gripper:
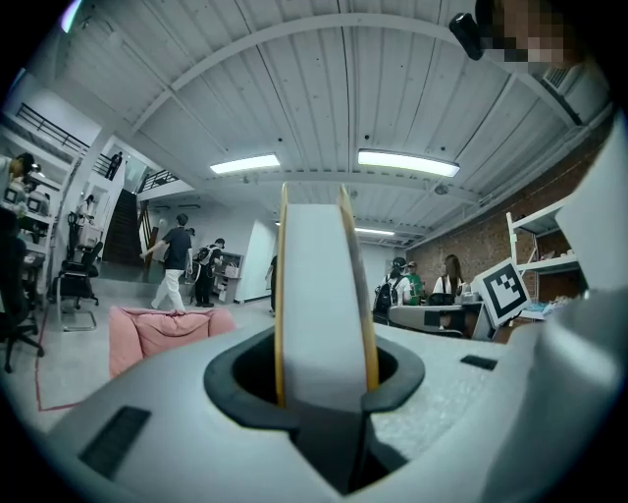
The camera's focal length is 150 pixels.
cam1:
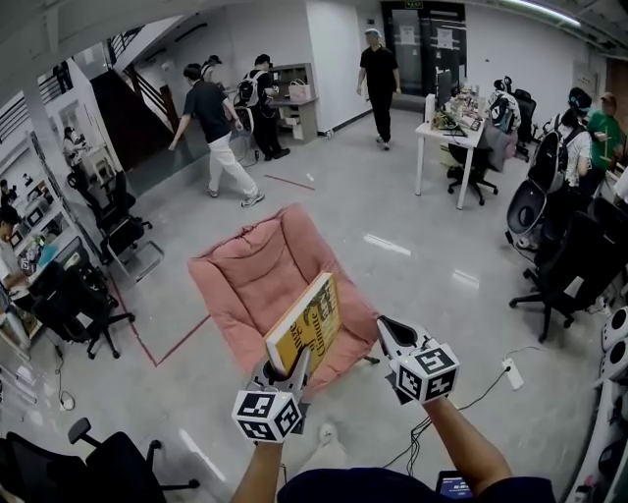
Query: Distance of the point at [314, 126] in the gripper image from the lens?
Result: roughly 1.54 meters
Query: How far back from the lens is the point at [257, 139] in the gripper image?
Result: roughly 1.80 meters
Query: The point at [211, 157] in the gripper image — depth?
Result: roughly 2.20 meters
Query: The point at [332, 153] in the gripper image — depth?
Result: roughly 1.95 meters
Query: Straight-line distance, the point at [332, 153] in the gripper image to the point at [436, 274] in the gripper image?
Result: roughly 3.71 meters
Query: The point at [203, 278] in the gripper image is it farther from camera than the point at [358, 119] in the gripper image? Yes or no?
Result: yes
